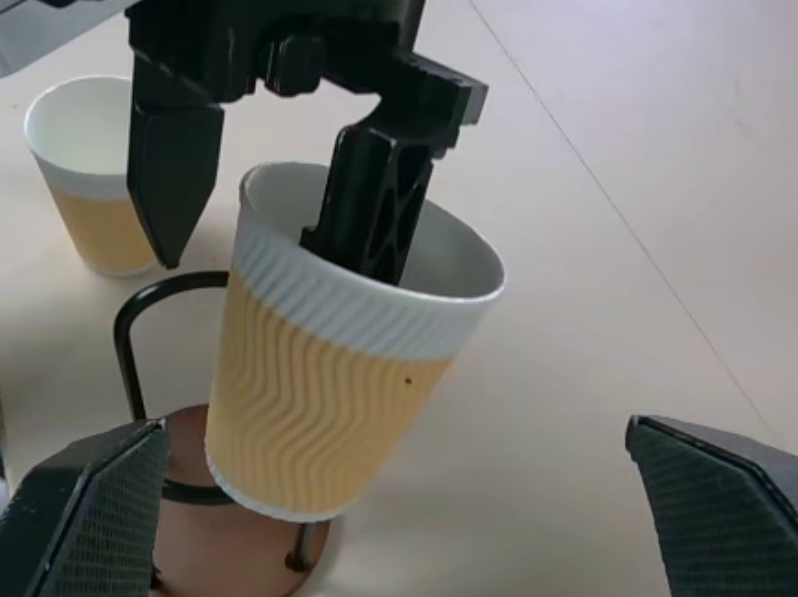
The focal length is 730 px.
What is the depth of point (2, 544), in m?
0.068
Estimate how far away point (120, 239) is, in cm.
38.4
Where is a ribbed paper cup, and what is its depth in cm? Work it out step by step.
Location: (328, 377)
Edges: (219, 330), (452, 364)
Span in the image = sqrt((452 - 219)**2 + (364 - 330)**2) = 235 px
Physical span ~ 6.5 cm
Depth = focal length * physical span / span in the image = 730 * 6.5 / 235 = 20.2 cm
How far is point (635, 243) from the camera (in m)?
0.478
